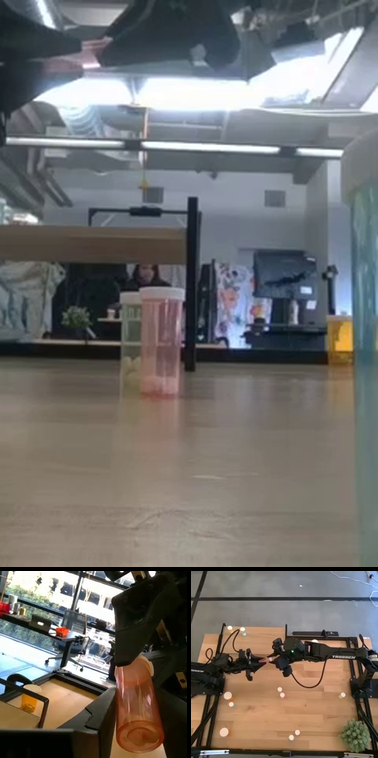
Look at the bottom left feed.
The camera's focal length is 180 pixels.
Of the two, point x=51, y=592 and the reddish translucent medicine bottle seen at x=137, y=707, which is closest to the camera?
the reddish translucent medicine bottle seen at x=137, y=707
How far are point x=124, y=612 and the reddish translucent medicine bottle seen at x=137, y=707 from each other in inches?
around 4.2 inches
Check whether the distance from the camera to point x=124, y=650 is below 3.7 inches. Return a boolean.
false
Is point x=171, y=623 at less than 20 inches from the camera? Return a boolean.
true
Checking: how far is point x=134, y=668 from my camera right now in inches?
around 4.6 inches
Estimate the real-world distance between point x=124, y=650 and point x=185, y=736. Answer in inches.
around 3.2 inches
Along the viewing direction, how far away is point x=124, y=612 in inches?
around 6.5 inches
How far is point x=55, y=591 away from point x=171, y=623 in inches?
around 136.0 inches
